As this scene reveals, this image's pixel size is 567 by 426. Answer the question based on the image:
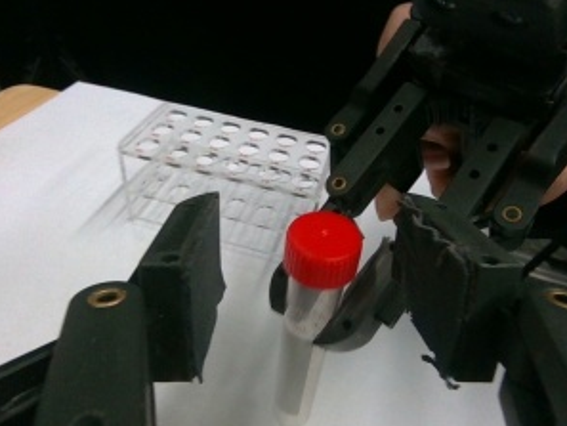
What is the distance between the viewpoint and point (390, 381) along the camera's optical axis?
0.860ft

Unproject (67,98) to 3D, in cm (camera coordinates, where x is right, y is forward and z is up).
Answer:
(-26.1, 49.1, 13.9)

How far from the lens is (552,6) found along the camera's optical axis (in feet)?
0.369

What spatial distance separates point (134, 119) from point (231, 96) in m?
0.614

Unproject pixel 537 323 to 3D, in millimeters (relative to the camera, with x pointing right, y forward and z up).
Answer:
(38, 62, -16)

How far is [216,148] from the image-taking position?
12.43 inches

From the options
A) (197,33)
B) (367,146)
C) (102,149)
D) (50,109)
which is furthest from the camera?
(197,33)

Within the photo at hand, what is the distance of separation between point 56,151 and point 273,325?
0.290m

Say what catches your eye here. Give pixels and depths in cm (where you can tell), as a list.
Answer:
- red cap (323, 247): 11.1 cm
- clear plastic rack (230, 159)

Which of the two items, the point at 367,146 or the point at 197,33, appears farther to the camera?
the point at 197,33

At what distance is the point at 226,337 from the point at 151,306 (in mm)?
208

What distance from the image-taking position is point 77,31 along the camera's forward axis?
1.189 m

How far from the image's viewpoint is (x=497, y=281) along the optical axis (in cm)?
7.0

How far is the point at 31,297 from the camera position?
0.915 feet

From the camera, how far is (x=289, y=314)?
13.0 cm

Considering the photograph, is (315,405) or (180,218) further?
(315,405)

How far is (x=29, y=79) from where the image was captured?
131.7cm

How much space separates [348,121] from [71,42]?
134.8cm
